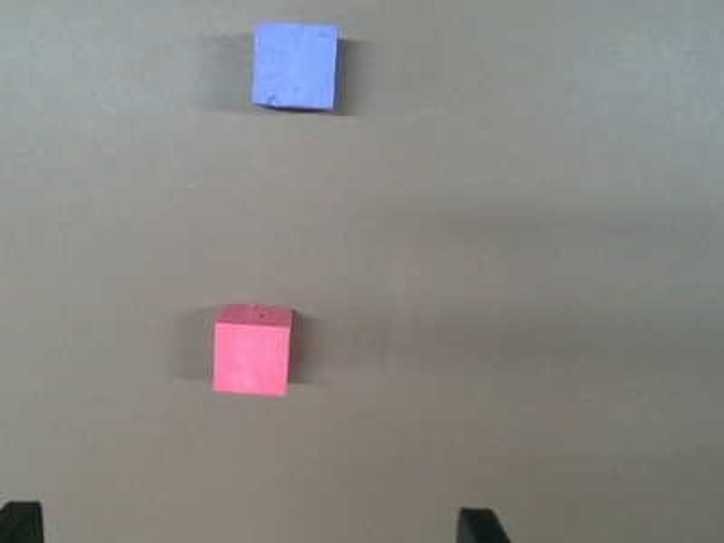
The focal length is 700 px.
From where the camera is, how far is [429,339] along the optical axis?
24.82 inches

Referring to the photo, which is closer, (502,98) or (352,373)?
(502,98)

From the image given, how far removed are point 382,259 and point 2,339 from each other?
34.9 cm

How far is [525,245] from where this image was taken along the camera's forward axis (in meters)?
0.620

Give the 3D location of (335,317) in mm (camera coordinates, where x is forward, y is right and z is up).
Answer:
(621, -24, -41)

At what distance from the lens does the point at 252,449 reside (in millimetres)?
641

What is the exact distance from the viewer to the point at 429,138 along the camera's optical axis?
59.5 cm

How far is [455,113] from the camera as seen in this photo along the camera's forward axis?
23.34 inches

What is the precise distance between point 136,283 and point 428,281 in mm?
255

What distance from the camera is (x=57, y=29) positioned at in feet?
1.824

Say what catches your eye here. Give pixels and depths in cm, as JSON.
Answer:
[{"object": "pinkish-red cube", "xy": [254, 350], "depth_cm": 56.1}, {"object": "purple cube", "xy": [295, 66], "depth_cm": 51.9}]

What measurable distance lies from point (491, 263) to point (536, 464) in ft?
0.644

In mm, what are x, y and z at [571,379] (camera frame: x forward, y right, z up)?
(647, 186, -97)

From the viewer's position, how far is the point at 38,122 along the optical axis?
0.569 m

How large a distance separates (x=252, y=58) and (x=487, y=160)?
21.3 cm

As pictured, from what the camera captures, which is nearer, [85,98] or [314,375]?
[85,98]

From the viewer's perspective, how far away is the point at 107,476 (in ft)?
2.091

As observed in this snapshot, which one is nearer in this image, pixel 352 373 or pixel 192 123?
pixel 192 123
